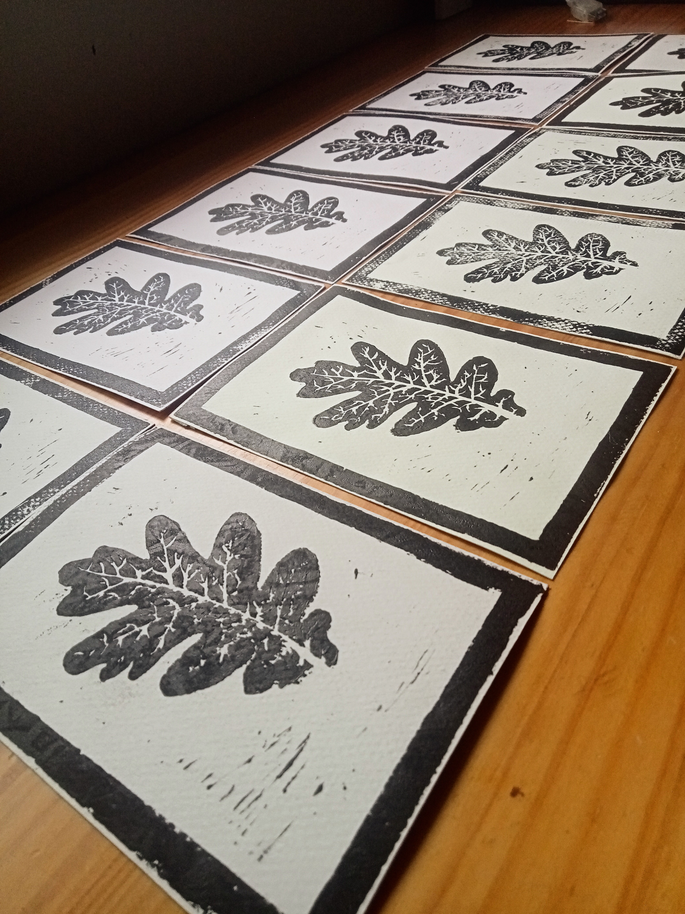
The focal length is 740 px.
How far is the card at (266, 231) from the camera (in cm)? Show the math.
Edges: (132, 233), (437, 197)
Physical size ≈ 23.8 cm
Apparent size = √((437 - 132)² + (233 - 197)²) = 307 px
Distance = focal length · physical size / apparent size = 740 · 23.8 / 307 = 57.4 cm
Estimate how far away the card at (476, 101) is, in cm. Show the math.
Edges: (361, 108), (593, 76)
Physical size ≈ 23.6 cm
Apparent size = √((593 - 361)² + (108 - 76)²) = 234 px
Distance = focal length · physical size / apparent size = 740 · 23.6 / 234 = 74.6 cm
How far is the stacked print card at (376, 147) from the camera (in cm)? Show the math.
Edges: (261, 163), (523, 129)
Physical size ≈ 23.6 cm
Apparent size = √((523 - 261)² + (163 - 129)²) = 264 px
Distance = focal length · physical size / apparent size = 740 · 23.6 / 264 = 66.2 cm
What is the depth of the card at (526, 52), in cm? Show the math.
Edges: (432, 65), (645, 34)
Physical size ≈ 24.5 cm
Apparent size = √((645 - 432)² + (65 - 34)²) = 215 px
Distance = focal length · physical size / apparent size = 740 · 24.5 / 215 = 84.3 cm
